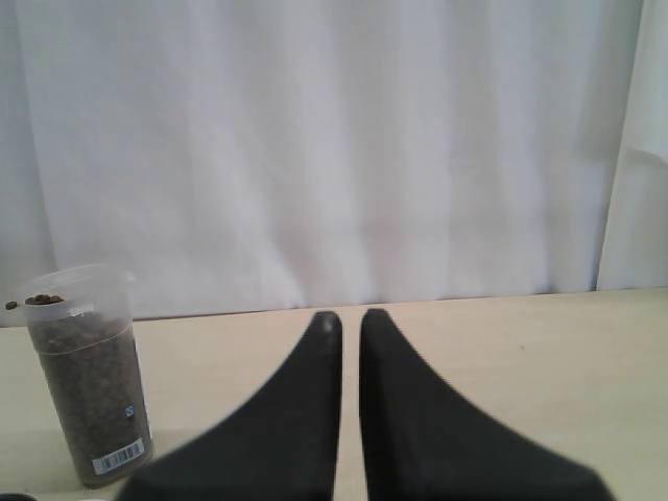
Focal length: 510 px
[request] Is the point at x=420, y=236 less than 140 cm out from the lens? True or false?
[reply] True.
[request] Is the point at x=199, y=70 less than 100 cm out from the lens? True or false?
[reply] True.
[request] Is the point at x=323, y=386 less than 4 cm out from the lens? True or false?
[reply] False.
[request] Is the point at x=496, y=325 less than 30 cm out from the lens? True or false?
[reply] False.
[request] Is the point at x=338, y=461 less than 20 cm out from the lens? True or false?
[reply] False.
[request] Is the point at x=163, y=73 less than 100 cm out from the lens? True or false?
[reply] True.
